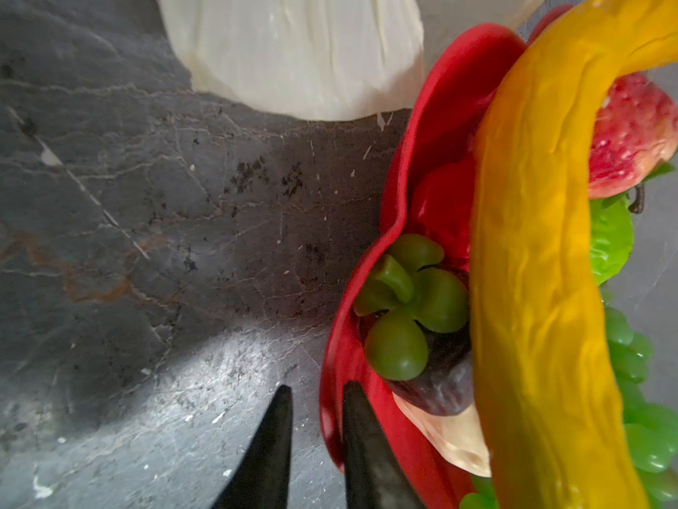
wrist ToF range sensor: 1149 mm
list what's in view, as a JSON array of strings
["red bowl-like container", "long yellow curved fake fruit", "fake mangosteen", "green fake grapes", "red and pink fake fruit", "green fake fruit or pepper", "off-white object at top", "dark gripper fingers"]
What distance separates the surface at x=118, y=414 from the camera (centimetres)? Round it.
About 9 cm from the camera.
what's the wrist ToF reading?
The wrist ToF sensor reads 1149 mm.
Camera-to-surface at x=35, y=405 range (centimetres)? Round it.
The camera is 8 cm from the surface at x=35, y=405.
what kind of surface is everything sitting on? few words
dark grey marbled stone-look surface
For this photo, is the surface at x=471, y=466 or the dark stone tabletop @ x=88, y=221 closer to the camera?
It looks like the dark stone tabletop @ x=88, y=221 is nearer.
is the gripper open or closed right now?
The gripper is open, with a gap between its two fingers.
